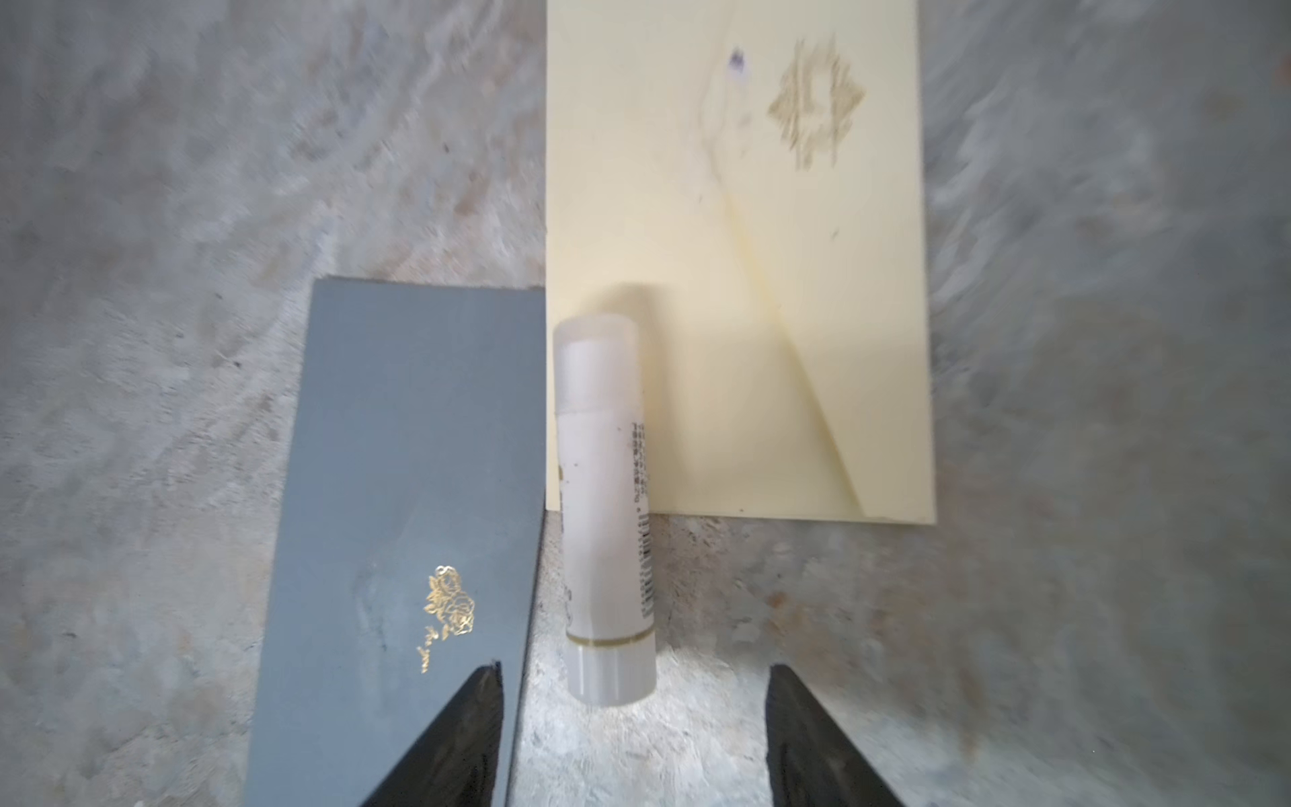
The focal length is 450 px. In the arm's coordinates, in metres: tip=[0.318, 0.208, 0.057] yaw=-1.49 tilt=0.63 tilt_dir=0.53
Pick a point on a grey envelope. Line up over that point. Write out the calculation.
Grey envelope: at (405, 455)
Spot straight below the gripper: (657, 634)
Offset right in the picture ≈ -0.094 m
Offset up in the picture ≈ 0.051 m
Picture right, in the arm's axes = (cos(yaw), sin(yaw)) = (cos(-1.49), sin(-1.49)) = (0.081, -0.997)
Picture up, in the arm's axes = (-sin(yaw), cos(yaw)) = (0.997, 0.081)
Move = offset right * picture right + offset up * picture up = -0.094 * (0.081, -0.997) + 0.051 * (0.997, 0.081) = (0.043, 0.098) m
New position = tip + move = (0.318, 0.208) + (0.043, 0.098) = (0.361, 0.306) m
Length of the move = sqrt(0.043^2 + 0.098^2) = 0.107 m
Lined up already (within 0.02 m)? 0.107 >= 0.02, so no
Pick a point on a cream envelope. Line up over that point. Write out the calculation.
Cream envelope: at (768, 243)
Spot straight below the gripper: (657, 634)
Offset right in the picture ≈ 0.034 m
Offset up in the picture ≈ 0.106 m
Picture right, in the arm's axes = (cos(yaw), sin(yaw)) = (cos(-1.49), sin(-1.49)) = (0.081, -0.997)
Picture up, in the arm's axes = (-sin(yaw), cos(yaw)) = (0.997, 0.081)
Move = offset right * picture right + offset up * picture up = 0.034 * (0.081, -0.997) + 0.106 * (0.997, 0.081) = (0.108, -0.025) m
New position = tip + move = (0.318, 0.208) + (0.108, -0.025) = (0.426, 0.183) m
Length of the move = sqrt(0.108^2 + (-0.025)^2) = 0.111 m
Lined up already (within 0.02 m)? 0.111 >= 0.02, so no
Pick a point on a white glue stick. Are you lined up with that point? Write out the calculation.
White glue stick: at (603, 502)
Spot straight below the gripper: (657, 634)
Offset right in the picture ≈ -0.012 m
Offset up in the picture ≈ 0.036 m
Picture right, in the arm's axes = (cos(yaw), sin(yaw)) = (cos(-1.49), sin(-1.49)) = (0.081, -0.997)
Picture up, in the arm's axes = (-sin(yaw), cos(yaw)) = (0.997, 0.081)
Move = offset right * picture right + offset up * picture up = -0.012 * (0.081, -0.997) + 0.036 * (0.997, 0.081) = (0.035, 0.015) m
New position = tip + move = (0.318, 0.208) + (0.035, 0.015) = (0.353, 0.223) m
Length of the move = sqrt(0.035^2 + 0.015^2) = 0.038 m
Lined up (within 0.02 m)? 0.038 >= 0.02, so no
